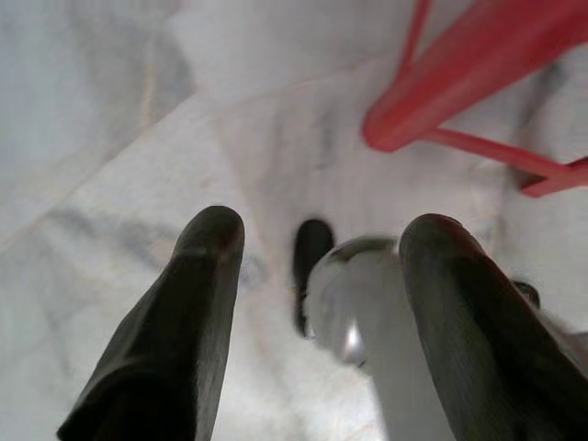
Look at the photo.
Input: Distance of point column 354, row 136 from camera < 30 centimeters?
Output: nope
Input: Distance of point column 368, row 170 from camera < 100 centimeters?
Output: yep
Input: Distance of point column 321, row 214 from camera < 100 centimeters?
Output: yep
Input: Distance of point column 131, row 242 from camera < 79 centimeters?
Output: yep
